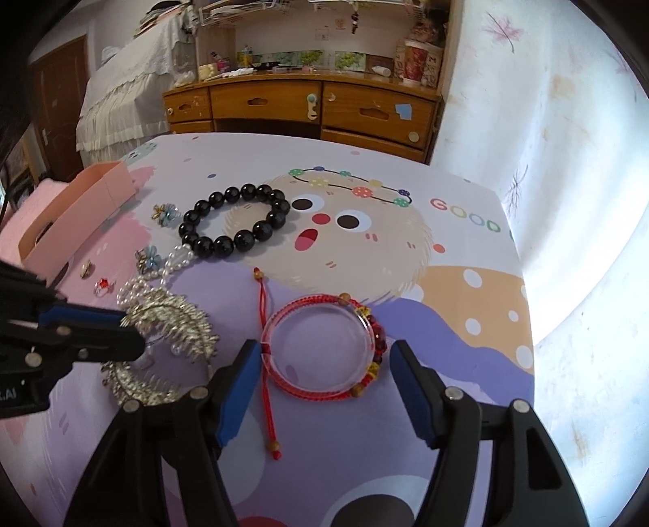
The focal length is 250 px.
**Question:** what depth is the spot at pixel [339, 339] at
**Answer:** ~5.3 in

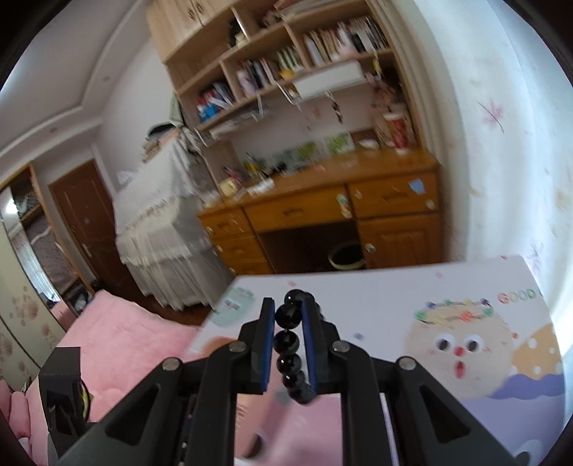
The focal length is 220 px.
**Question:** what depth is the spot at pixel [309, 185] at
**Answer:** ~31.6 in

